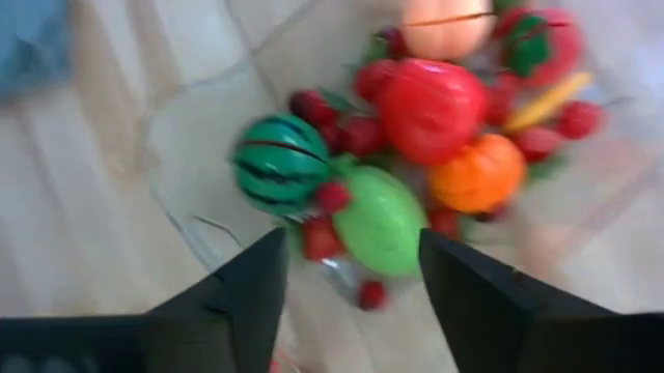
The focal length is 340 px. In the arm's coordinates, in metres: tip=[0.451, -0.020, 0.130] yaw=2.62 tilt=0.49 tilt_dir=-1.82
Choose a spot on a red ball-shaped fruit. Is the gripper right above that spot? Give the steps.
Red ball-shaped fruit: pixel (371, 296)
Spot straight below the gripper: (371, 233)
Gap right in the image: about -0.001 m
Gap up in the image: about -0.042 m
Image right, in the arm's axes = (cos(yaw), sin(yaw)) = (cos(2.62), sin(2.62)) = (-0.867, 0.498)
Image up, in the arm's axes = (-sin(yaw), cos(yaw)) = (-0.498, -0.867)
Move = gap right * image right + gap up * image up = -0.001 * (-0.867, 0.498) + (-0.042) * (-0.498, -0.867) = (0.022, 0.036) m
Goal = tip + move = (0.451, -0.020) + (0.022, 0.036) = (0.473, 0.016) m
Distance to move = sqrt(0.022^2 + 0.036^2) = 0.042 m
Lined up (within 0.02 m)? 0.042 >= 0.02, so no
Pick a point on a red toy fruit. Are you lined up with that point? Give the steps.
Red toy fruit: pixel (537, 140)
Spot straight below the gripper: (371, 233)
Gap right in the image: about 0.102 m
Gap up in the image: about 0.056 m
Image right, in the arm's axes = (cos(yaw), sin(yaw)) = (cos(2.62), sin(2.62)) = (-0.867, 0.498)
Image up, in the arm's axes = (-sin(yaw), cos(yaw)) = (-0.498, -0.867)
Move = gap right * image right + gap up * image up = 0.102 * (-0.867, 0.498) + 0.056 * (-0.498, -0.867) = (-0.116, 0.002) m
Goal = tip + move = (0.451, -0.020) + (-0.116, 0.002) = (0.335, -0.018) m
Distance to move = sqrt((-0.116)^2 + 0.002^2) = 0.116 m
Lined up (within 0.02 m)? 0.116 >= 0.02, so no
